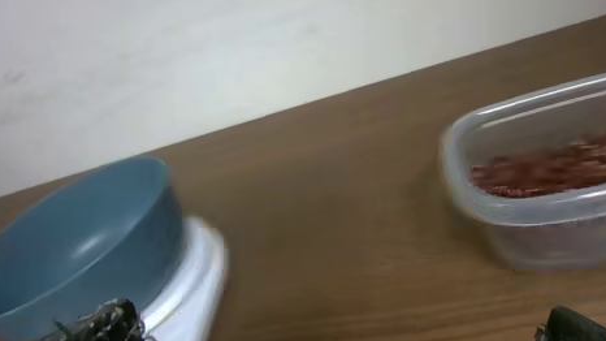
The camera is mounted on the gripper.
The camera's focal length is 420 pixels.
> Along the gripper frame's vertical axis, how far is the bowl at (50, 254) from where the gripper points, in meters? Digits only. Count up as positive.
-0.146
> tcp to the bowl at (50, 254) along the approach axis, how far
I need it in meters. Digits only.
0.225
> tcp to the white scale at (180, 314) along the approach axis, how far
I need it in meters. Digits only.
0.166
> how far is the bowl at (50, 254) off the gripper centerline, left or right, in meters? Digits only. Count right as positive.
-0.257
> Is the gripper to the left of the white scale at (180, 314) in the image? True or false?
false
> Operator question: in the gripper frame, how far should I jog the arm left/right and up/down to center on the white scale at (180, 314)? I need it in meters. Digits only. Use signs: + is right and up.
-0.123, -0.155
